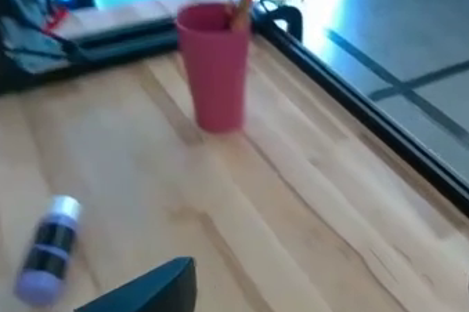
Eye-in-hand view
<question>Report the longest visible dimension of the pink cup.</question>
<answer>About 0.138 m</answer>
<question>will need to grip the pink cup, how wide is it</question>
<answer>About 0.064 m</answer>
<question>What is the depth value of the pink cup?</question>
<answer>About 0.447 m</answer>
